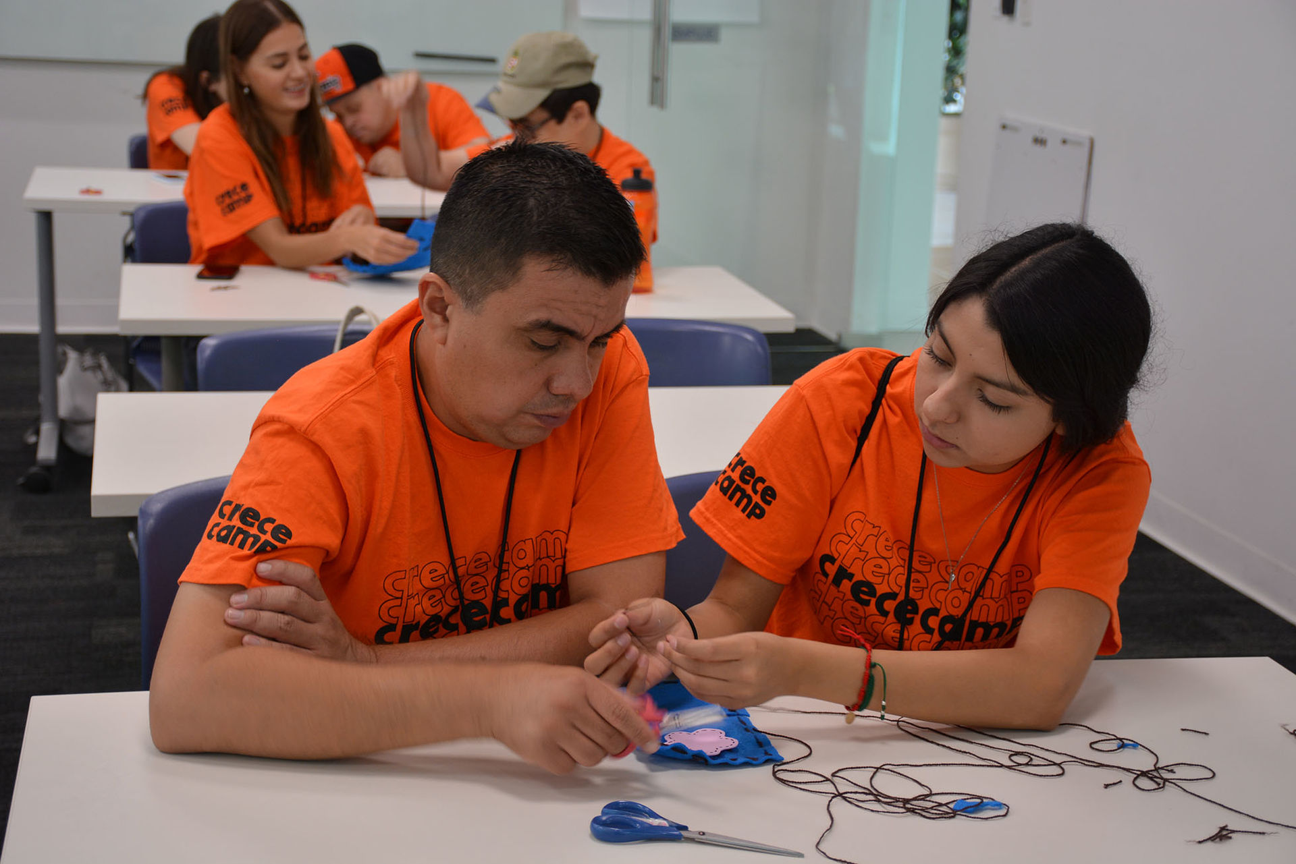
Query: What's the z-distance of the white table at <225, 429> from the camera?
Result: 2.46 meters
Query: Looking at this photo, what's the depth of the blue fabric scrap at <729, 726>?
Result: 1.75 meters
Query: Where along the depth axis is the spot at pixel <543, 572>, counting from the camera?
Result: 1.93 meters
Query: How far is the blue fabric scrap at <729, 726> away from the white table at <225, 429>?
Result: 1.03 meters
